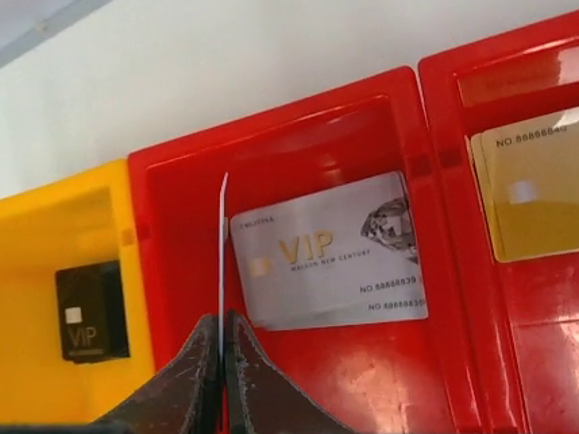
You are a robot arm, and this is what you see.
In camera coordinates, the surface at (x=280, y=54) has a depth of 28.8 centimeters.
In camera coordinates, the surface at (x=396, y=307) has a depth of 24.2 centimeters.
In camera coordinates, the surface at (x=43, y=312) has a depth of 29.2 centimeters.
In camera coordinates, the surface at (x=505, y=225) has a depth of 22.0 centimeters.
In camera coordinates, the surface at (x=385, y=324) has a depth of 25.0 centimeters.
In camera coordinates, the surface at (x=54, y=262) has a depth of 28.7 centimeters.
